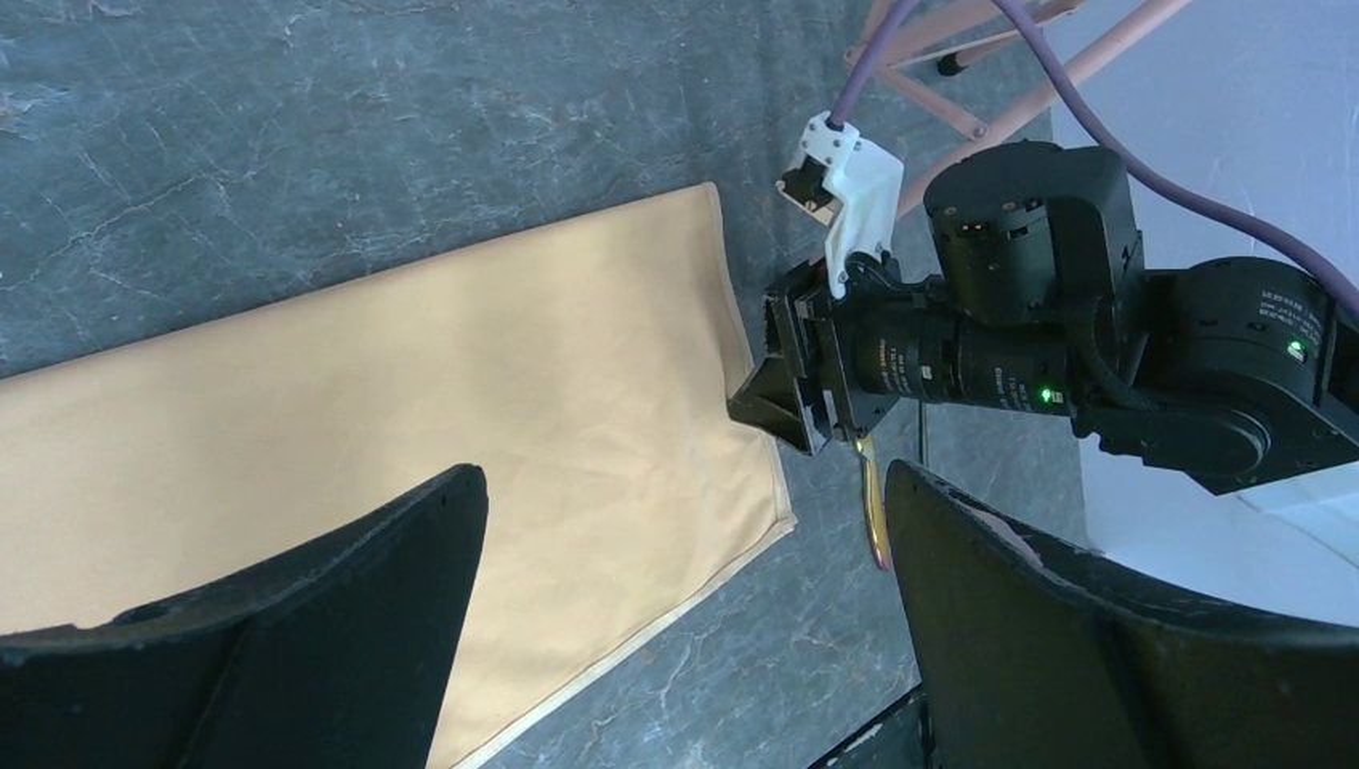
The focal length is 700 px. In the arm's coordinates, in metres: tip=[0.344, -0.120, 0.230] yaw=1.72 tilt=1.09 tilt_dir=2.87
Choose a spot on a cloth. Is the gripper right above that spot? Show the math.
Cloth: pixel (536, 356)
Spot straight below the gripper: (394, 452)
Gap right in the image ≈ 0.070 m
Gap up in the image ≈ 0.049 m
Image right, in the arm's axes = (cos(yaw), sin(yaw)) = (cos(1.72), sin(1.72)) = (-0.149, 0.989)
Image up, in the arm's axes = (-sin(yaw), cos(yaw)) = (-0.989, -0.149)
Move = gap right × image right + gap up × image up = 0.070 × (-0.149, 0.989) + 0.049 × (-0.989, -0.149) = (-0.059, 0.062) m
Target = tip + move = (0.344, -0.120) + (-0.059, 0.062) = (0.285, -0.058) m
Distance to move = √((-0.059)² + 0.062²) = 0.086 m
Lined up (within 0.02 m)? 0.086 ≥ 0.02, so no
